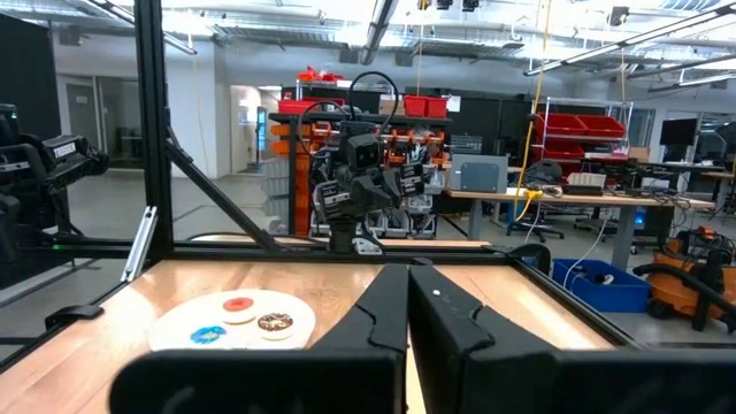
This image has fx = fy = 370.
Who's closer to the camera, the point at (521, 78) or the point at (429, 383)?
the point at (429, 383)
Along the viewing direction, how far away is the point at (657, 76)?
4.864m
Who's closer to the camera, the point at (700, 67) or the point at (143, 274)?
the point at (143, 274)
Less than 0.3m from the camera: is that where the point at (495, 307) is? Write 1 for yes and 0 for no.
0
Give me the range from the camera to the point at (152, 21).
0.635m
